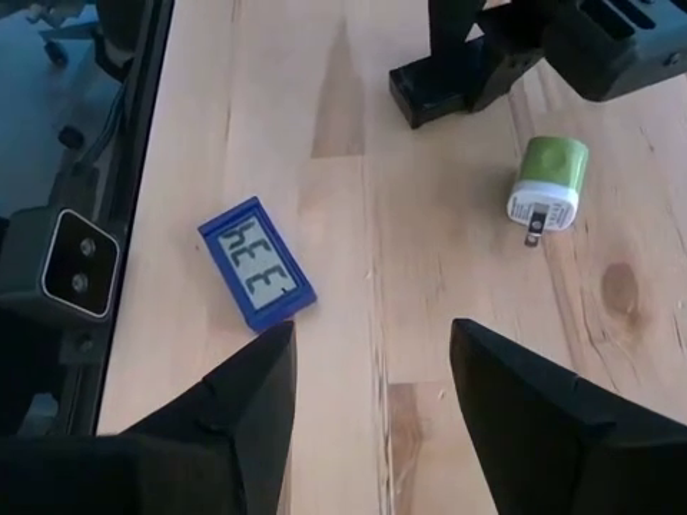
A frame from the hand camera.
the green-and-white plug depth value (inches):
8.3
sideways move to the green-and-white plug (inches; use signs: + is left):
-3.3
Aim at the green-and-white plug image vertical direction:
up
